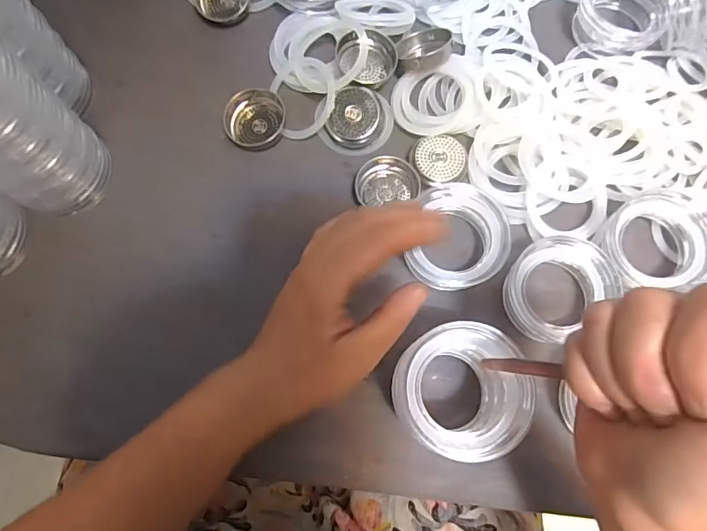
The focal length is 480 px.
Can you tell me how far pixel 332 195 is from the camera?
14.00 inches

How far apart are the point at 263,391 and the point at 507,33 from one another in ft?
1.092

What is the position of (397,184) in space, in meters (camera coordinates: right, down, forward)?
(0.032, -0.059, 0.352)

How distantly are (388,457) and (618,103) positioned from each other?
29.7 centimetres

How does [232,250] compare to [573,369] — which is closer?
[573,369]

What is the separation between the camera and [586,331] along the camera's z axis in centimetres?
18.3

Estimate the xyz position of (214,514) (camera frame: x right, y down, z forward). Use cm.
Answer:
(-13.0, 23.3, 45.2)

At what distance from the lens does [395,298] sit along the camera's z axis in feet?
0.834

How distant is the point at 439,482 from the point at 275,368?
14.0cm

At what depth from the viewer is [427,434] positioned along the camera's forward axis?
252 millimetres

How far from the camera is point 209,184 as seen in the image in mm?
354

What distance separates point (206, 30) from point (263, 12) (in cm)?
4.8

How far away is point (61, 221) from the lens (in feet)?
1.137

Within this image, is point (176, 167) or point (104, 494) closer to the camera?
point (104, 494)

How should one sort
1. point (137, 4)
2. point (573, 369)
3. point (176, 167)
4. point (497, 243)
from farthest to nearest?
point (137, 4) > point (176, 167) > point (497, 243) > point (573, 369)

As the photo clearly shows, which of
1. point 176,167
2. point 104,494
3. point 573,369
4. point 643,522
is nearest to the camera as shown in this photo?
point 643,522

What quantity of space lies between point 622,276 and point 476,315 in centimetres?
9.6

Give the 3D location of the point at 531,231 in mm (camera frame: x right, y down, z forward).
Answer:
(126, -24, 341)

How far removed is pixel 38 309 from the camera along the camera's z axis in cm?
32.6

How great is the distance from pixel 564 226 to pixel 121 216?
32.1cm

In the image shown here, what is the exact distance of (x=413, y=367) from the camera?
26.2cm

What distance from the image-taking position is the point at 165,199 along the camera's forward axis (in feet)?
1.156

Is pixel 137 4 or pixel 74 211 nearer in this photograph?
pixel 74 211
